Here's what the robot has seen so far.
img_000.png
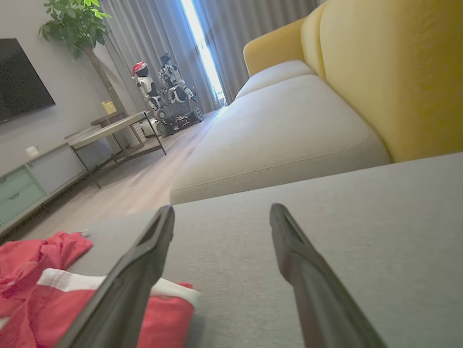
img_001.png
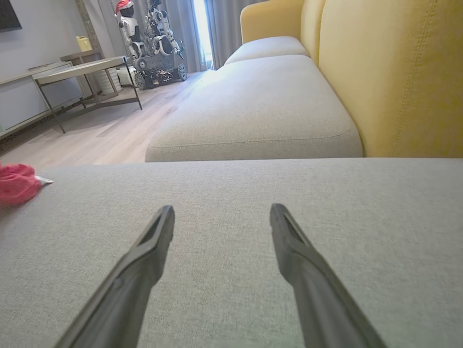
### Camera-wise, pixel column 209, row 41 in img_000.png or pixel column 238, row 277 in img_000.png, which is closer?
pixel column 238, row 277 in img_000.png

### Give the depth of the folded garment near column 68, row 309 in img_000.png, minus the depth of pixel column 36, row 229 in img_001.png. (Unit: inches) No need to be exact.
-5

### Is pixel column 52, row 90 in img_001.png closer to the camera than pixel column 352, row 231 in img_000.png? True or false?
false

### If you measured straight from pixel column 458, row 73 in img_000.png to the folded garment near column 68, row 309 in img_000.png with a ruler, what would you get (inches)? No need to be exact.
24

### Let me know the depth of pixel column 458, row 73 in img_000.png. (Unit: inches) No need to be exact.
15

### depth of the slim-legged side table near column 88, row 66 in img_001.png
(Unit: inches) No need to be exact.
76

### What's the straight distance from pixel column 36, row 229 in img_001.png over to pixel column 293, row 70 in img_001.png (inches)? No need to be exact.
41

